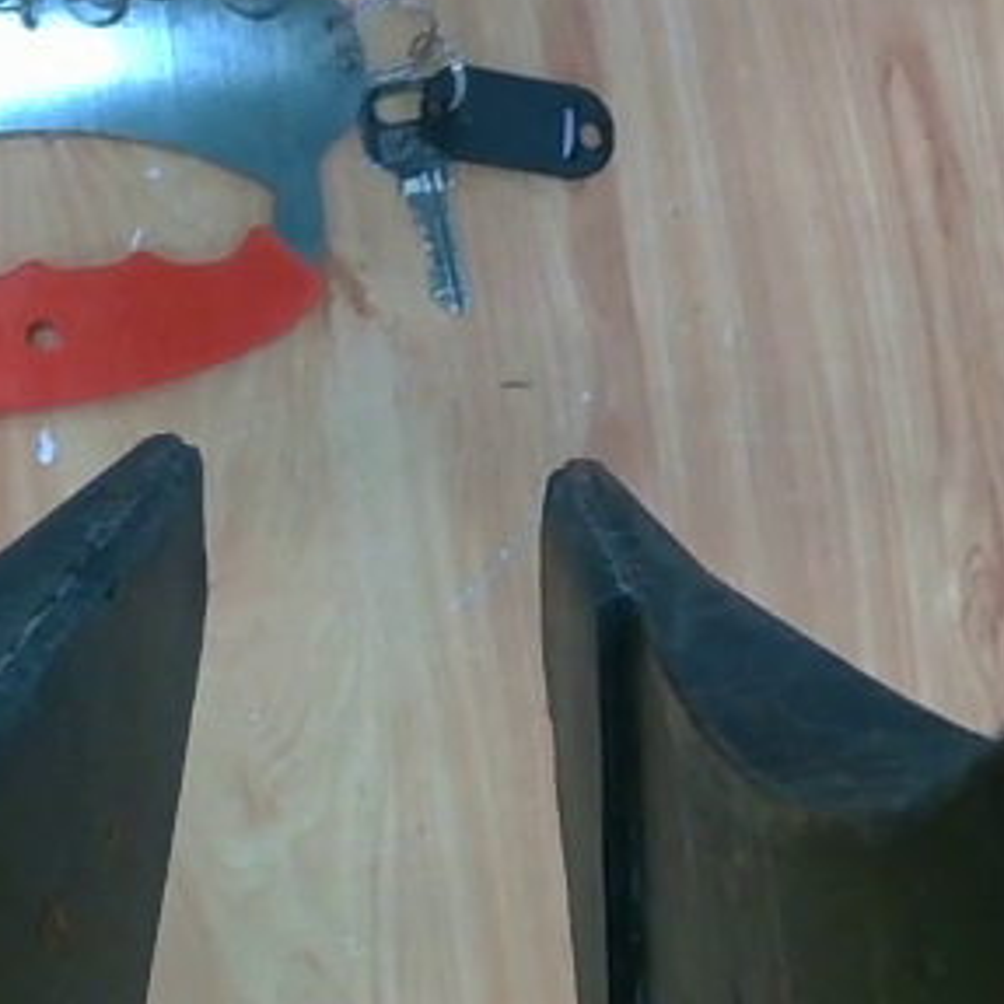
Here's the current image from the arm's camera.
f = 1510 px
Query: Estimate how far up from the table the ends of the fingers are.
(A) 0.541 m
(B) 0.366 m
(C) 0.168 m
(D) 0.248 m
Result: C
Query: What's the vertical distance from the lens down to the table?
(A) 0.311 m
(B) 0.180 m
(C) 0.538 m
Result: A
